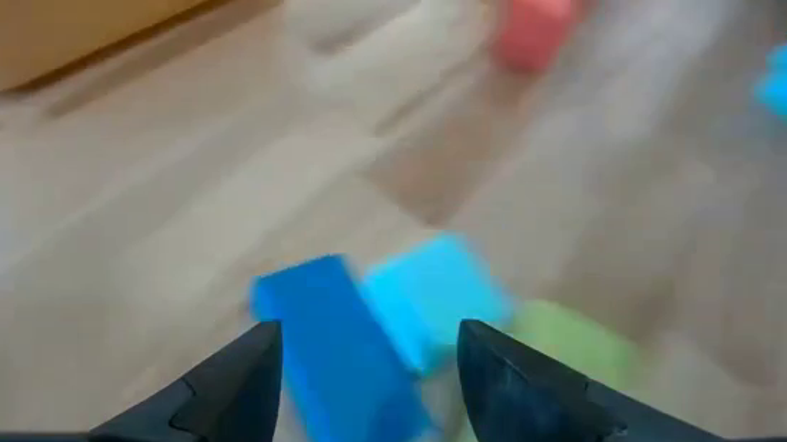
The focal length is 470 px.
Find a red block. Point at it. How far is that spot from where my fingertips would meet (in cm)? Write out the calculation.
Where the fingertips would meet: pixel (375, 343), depth ≈ 11.0 cm
Red block: pixel (522, 52), depth ≈ 23.3 cm
Ahead = object depth - fingertip depth = 23.3 - 11.0 = 12.3 cm
Right of the fingertips ≈ 8.6 cm
Down from the fingertips ≈ -12.5 cm
Straight-line distance = sqrt(ahead^2 + right^2 + down^2) = sqrt(12.3^2 + 8.6^2 + (-12.5)^2) = 19.5 cm
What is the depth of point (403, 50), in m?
0.233
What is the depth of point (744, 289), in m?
0.188
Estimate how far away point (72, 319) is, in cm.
14.1
